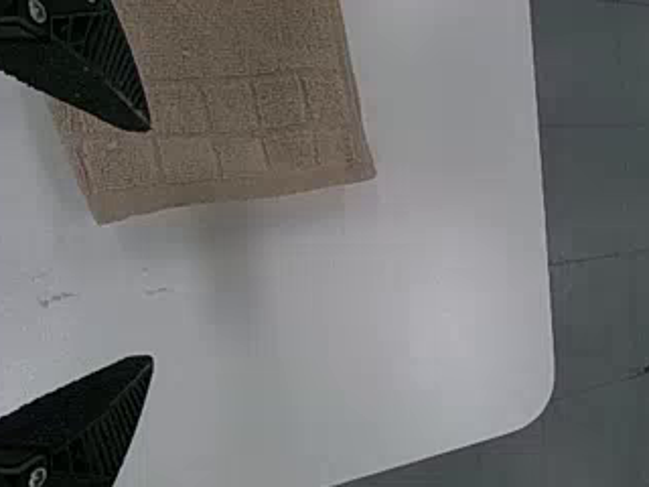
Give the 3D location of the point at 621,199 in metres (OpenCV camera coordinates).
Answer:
(0.994, -0.146, 1.455)

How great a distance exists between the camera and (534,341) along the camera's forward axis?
0.324 meters

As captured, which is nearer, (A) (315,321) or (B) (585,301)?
(A) (315,321)

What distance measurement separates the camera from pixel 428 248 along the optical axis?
294 mm

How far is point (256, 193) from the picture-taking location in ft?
0.787

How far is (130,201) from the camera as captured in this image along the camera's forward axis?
0.736 ft

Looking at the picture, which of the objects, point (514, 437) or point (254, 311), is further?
point (514, 437)

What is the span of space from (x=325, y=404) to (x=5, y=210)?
0.675ft

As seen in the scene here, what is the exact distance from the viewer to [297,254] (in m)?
0.266

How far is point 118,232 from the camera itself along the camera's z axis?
235 mm

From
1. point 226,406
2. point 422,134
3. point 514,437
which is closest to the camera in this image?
point 226,406

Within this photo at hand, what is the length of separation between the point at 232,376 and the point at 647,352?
1758 mm

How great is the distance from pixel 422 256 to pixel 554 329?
4.269 feet

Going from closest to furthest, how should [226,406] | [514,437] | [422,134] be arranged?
[226,406], [422,134], [514,437]

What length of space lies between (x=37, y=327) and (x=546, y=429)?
5.050 feet

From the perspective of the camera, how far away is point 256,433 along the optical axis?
261 mm

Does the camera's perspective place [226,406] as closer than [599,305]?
Yes

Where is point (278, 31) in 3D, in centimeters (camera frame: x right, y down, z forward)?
(-2.6, -12.2, 25.2)

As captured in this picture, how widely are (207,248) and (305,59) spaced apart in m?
0.122

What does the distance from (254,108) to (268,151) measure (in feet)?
0.085

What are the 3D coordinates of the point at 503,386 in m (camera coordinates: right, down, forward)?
(0.129, 0.103, 0.316)

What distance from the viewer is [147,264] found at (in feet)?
0.785

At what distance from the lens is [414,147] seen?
0.289 m
